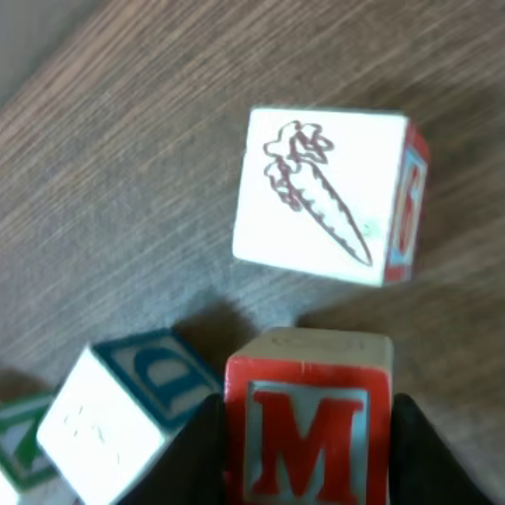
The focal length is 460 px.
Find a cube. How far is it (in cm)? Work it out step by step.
Pixel: (307, 376)
Edges: (227, 416), (389, 416)
Size in the image = 389 - 227 = 162 px
Real size ≈ 2.9 cm
Depth = focal length * real size / size in the image = 460 * 2.9 / 162 = 8.2 cm
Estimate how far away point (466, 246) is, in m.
0.10
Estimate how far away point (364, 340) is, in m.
0.10
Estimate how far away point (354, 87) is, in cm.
10.8
